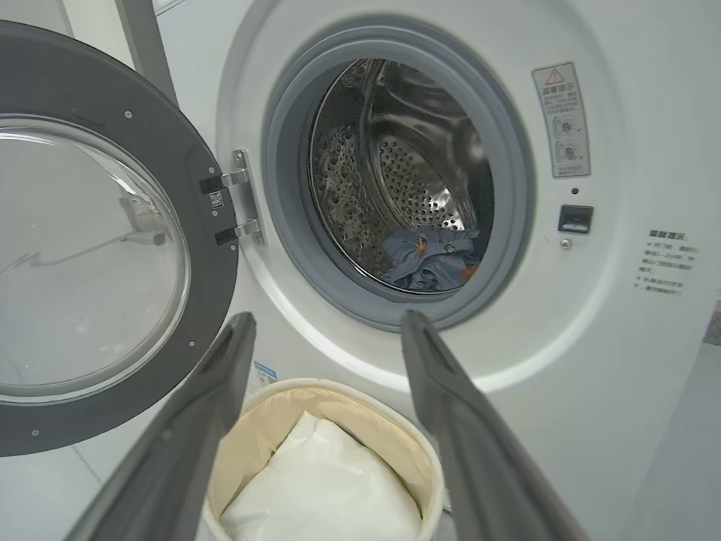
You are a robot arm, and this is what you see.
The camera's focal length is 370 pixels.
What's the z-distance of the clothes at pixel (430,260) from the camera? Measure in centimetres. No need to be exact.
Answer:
56 cm from the camera.
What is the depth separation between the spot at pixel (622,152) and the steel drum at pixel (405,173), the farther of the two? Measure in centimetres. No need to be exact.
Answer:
By about 49 cm.
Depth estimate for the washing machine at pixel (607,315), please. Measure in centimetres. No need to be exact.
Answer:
The camera is 31 cm from the washing machine at pixel (607,315).
